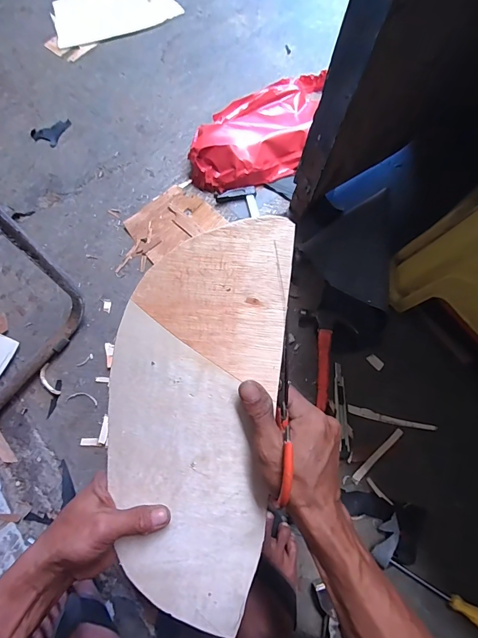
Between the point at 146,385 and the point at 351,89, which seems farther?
the point at 351,89

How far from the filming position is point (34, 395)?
58.3cm

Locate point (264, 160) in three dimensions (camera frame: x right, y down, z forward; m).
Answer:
(0.045, -0.293, 0.682)

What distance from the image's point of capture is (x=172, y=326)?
1.018ft

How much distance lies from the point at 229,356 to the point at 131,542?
8.77 inches

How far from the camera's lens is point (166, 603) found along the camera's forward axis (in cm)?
35.5

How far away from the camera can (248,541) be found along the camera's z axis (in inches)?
13.51

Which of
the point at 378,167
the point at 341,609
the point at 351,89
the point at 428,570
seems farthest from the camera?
the point at 378,167

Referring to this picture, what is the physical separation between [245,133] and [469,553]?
797 mm

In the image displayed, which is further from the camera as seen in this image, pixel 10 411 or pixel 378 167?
pixel 378 167

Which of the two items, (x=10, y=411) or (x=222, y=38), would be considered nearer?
(x=10, y=411)

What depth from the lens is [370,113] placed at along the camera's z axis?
0.518 meters

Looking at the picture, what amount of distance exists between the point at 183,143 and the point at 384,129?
37.6 centimetres

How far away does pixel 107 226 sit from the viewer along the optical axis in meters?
0.676

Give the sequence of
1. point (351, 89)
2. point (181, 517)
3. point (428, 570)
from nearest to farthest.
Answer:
point (181, 517) < point (351, 89) < point (428, 570)

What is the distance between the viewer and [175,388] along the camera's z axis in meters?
0.318

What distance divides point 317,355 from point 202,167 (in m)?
0.403

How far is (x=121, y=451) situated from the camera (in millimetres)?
327

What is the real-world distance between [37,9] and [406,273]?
3.201ft

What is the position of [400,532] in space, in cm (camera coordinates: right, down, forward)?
(24.4, 32.5, 53.4)

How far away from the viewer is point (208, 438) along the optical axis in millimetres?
325

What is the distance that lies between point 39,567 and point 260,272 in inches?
12.74

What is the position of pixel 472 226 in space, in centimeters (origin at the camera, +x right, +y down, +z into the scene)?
(29.3, -11.5, 47.1)
